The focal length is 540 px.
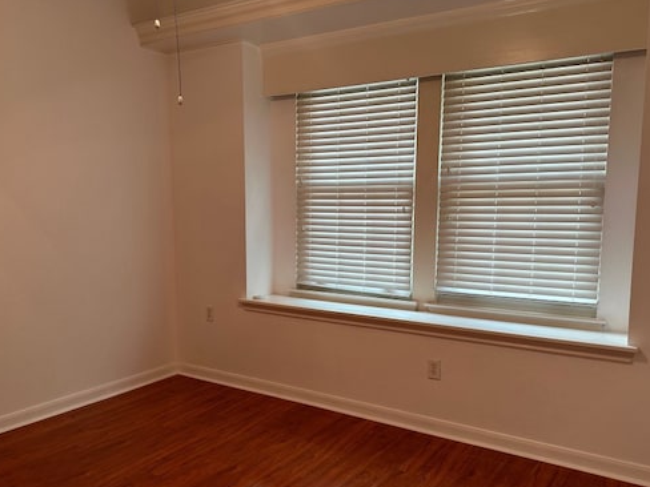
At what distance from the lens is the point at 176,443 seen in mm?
2898

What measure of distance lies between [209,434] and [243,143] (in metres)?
1.90

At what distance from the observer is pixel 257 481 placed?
2528 mm

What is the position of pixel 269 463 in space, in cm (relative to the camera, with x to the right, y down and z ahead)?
(-28, 112, 270)

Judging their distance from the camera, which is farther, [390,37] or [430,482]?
[390,37]

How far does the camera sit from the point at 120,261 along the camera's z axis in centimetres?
366

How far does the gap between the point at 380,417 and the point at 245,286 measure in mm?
1271

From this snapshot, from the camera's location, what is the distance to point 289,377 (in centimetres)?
362

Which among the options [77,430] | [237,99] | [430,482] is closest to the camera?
[430,482]

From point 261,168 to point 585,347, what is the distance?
2.33 m

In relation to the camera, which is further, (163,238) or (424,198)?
(163,238)

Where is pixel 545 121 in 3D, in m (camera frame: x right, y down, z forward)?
(1.18, -0.65, 3.01)

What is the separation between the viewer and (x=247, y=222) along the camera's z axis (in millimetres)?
3746

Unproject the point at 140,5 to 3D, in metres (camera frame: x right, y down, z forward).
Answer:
(-1.24, -1.59, 3.67)

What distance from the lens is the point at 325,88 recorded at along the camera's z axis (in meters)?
3.57

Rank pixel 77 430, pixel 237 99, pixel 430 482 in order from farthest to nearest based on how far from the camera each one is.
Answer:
pixel 237 99 → pixel 77 430 → pixel 430 482

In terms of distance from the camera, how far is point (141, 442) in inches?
115

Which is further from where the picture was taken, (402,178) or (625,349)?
(402,178)

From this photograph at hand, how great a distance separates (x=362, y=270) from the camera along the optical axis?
3.66 metres

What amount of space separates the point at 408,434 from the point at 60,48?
10.0ft

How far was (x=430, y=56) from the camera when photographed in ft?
10.6

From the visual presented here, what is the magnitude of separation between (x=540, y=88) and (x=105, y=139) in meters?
2.63

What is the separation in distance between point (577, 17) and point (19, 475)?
3558 mm
